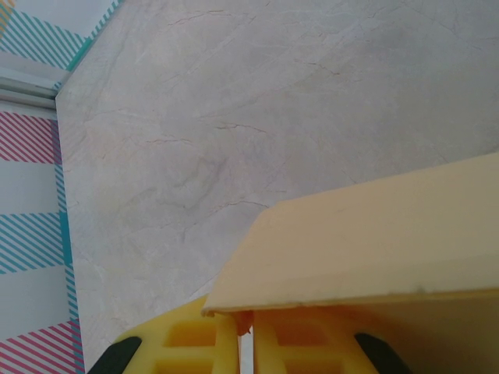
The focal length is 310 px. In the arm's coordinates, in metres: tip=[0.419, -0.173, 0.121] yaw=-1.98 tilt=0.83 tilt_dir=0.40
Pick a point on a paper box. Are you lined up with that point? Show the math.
Paper box: at (374, 234)
Where the gripper would land if it went straight down: (360, 259)
Gap right in the picture ≈ 0.040 m
Gap up in the picture ≈ 0.023 m
Picture right, in the arm's axes = (cos(yaw), sin(yaw)) = (cos(-1.98), sin(-1.98)) = (-0.398, -0.917)
Picture up, in the arm's axes = (-sin(yaw), cos(yaw)) = (0.917, -0.398)
Move = gap right × picture right + gap up × picture up = 0.040 × (-0.398, -0.917) + 0.023 × (0.917, -0.398) = (0.005, -0.046) m
Target = tip + move = (0.419, -0.173) + (0.005, -0.046) = (0.424, -0.219) m
Length of the move = √(0.005² + (-0.046)²) = 0.046 m
Lined up (within 0.02 m)? 0.046 ≥ 0.02, so no
